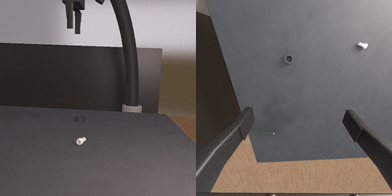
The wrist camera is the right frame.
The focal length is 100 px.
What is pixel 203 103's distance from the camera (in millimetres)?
590

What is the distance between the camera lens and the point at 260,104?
0.46 metres

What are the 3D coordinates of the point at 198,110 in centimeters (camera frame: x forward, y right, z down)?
(55.8, -52.5, 6.6)

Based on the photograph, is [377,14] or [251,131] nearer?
[377,14]

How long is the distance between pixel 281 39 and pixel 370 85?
1.335 ft

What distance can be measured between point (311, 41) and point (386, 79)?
362 mm

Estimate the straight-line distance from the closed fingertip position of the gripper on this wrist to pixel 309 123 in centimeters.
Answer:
42.9

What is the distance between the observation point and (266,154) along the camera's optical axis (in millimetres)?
631

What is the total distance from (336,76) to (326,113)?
0.18 meters

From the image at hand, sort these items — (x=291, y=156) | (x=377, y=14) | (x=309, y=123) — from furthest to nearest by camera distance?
(x=291, y=156)
(x=309, y=123)
(x=377, y=14)

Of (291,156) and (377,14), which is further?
(291,156)

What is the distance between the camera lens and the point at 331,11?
31.6 cm

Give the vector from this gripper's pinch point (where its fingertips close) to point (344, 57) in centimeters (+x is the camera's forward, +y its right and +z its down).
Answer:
(26.1, 18.2, -17.1)

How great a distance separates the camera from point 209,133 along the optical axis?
2.059ft

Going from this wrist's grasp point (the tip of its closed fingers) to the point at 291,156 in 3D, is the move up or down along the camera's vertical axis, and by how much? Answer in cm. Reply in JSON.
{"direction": "down", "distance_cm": 35.2}

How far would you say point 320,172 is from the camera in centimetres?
219.8

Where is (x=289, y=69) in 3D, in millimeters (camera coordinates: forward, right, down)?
(395, -17, -109)

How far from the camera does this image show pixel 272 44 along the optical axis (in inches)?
13.87

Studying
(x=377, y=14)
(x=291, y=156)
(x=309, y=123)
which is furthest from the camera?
(x=291, y=156)

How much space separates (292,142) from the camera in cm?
58.8

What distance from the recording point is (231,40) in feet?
1.12

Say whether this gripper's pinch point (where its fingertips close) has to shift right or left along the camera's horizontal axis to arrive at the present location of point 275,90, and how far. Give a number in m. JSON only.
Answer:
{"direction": "left", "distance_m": 0.085}

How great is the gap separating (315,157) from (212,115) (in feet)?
2.35

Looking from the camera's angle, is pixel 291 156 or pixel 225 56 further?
pixel 291 156

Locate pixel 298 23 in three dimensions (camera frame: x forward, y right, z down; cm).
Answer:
(32.8, 1.5, -24.0)

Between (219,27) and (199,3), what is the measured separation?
0.09 metres
